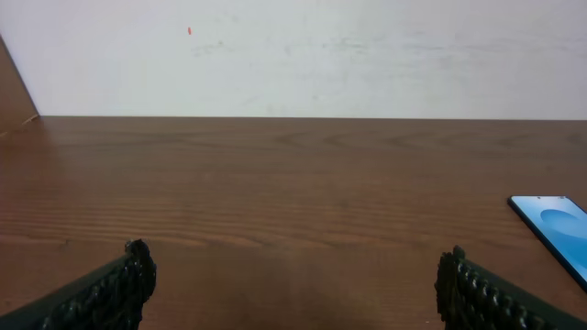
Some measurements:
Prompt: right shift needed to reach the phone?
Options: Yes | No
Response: Yes

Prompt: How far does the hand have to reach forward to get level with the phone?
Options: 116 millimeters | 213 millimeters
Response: 213 millimeters

